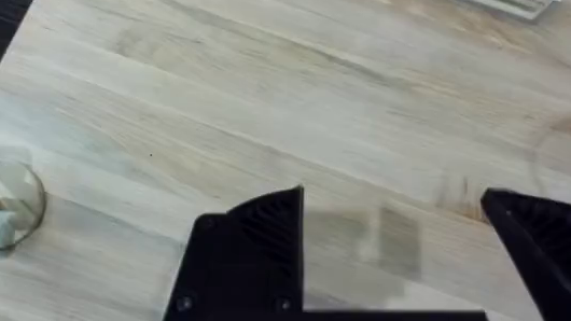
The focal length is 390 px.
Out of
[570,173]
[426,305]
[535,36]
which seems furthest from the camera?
[535,36]

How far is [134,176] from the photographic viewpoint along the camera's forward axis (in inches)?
18.43

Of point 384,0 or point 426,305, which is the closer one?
point 426,305

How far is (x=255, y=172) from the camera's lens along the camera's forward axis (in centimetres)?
46.7

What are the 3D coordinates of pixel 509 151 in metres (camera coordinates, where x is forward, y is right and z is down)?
(0.468, 0.274, -0.011)

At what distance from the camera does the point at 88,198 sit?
1.520 feet

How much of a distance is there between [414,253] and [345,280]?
86 millimetres

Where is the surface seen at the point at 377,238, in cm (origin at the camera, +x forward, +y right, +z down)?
(44.7, 10.7, 9.1)

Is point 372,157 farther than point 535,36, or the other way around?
point 535,36

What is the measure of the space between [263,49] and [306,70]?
6.1 centimetres

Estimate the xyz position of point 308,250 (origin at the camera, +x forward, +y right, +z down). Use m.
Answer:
(0.445, 0.027, 0.103)

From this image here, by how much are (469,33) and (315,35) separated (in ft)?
0.656

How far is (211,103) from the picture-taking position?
1.596 feet

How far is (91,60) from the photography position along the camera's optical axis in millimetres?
501

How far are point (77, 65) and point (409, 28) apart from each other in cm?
42.0

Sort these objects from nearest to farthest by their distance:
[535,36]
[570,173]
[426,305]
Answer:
[426,305], [570,173], [535,36]

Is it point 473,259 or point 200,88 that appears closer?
point 473,259

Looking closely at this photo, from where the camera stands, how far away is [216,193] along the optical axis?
1.516 feet

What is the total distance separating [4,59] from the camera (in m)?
0.504

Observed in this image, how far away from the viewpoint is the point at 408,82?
0.489 meters

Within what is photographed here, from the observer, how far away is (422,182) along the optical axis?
461mm

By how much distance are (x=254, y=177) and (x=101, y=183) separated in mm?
177
